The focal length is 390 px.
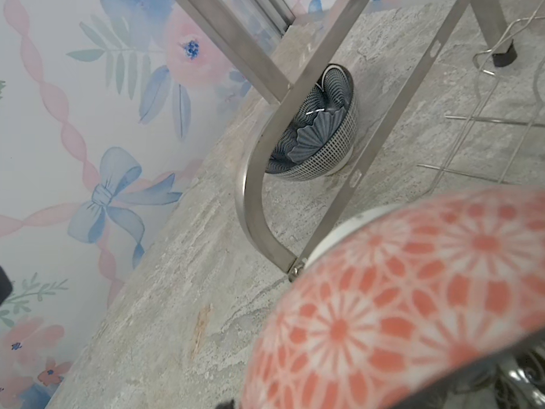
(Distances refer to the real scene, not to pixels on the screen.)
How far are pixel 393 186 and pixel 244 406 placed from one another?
279 mm

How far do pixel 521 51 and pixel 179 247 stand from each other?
1.321ft

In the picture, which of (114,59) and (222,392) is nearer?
(222,392)

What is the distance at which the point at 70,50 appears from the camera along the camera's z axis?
0.506m

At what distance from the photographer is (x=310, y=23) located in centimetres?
56.7

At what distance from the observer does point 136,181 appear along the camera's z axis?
599mm

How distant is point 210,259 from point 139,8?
357 mm

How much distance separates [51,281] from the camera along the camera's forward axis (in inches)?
22.03

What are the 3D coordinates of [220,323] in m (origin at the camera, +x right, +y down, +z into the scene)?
(-0.053, 0.110, 0.382)

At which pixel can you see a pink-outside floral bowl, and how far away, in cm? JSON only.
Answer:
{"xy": [446, 314], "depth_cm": 5.4}

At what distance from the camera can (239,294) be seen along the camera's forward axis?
0.386 m

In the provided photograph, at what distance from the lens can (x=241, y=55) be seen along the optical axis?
193 millimetres

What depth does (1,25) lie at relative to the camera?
454 millimetres

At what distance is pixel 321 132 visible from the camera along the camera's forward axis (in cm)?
40.3

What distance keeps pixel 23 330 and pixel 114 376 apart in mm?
206

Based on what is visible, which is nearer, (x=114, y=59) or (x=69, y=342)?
(x=114, y=59)

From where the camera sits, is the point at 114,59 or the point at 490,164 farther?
the point at 114,59

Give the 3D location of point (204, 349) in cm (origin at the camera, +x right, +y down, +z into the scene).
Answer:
(-6.9, 13.3, 38.0)
